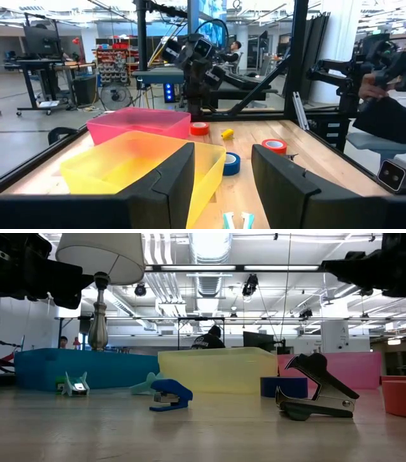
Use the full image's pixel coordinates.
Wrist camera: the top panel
fingertips to the yellow bin located at (127,167), forward component along the tool axis only?
1) 300 millimetres
2) 157 millimetres
-> 1
Vertically, in the gripper's view, how far is the yellow bin located at (127,167) from the jaws' center line?
1) down by 210 millimetres
2) up by 210 millimetres
-> 1
left or right for the yellow bin located at (127,167)
1) right
2) left
-> 2
